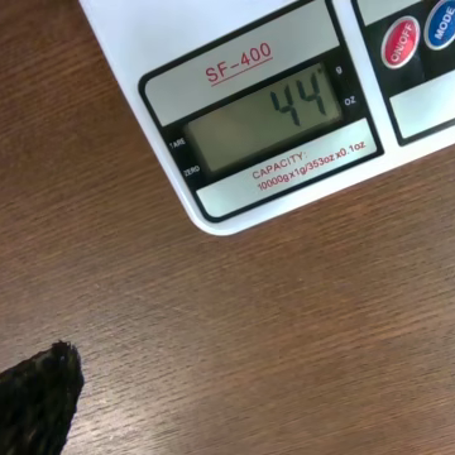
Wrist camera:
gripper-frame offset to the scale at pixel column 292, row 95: Right by 5mm; up by 52mm; forward by 72mm.
